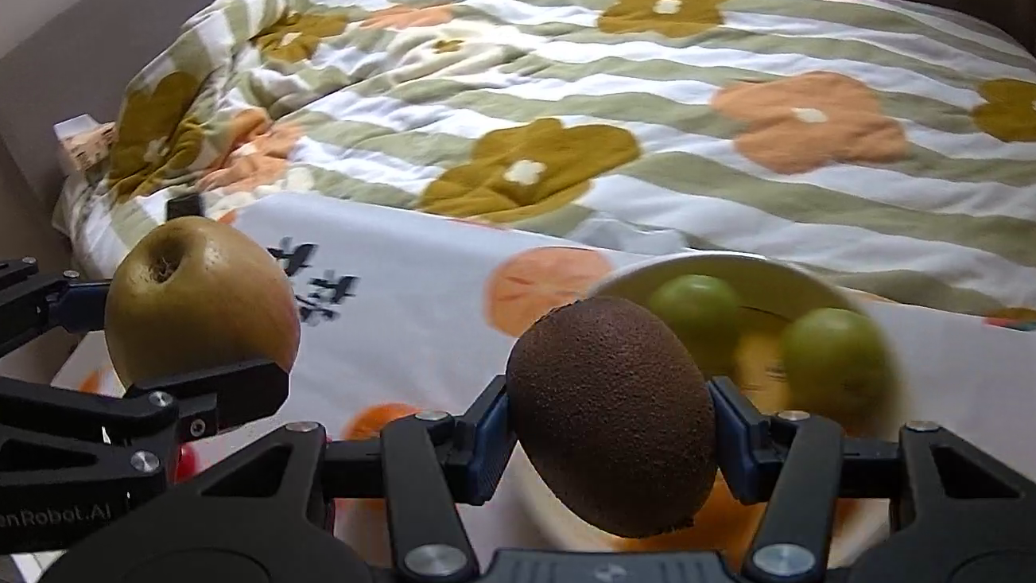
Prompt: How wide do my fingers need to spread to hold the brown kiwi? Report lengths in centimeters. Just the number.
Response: 4.2

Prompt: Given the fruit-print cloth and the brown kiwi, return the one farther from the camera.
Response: fruit-print cloth

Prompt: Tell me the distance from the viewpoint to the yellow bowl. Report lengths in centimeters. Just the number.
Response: 26.7

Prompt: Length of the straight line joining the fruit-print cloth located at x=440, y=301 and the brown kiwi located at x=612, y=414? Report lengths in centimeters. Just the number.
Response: 30.2

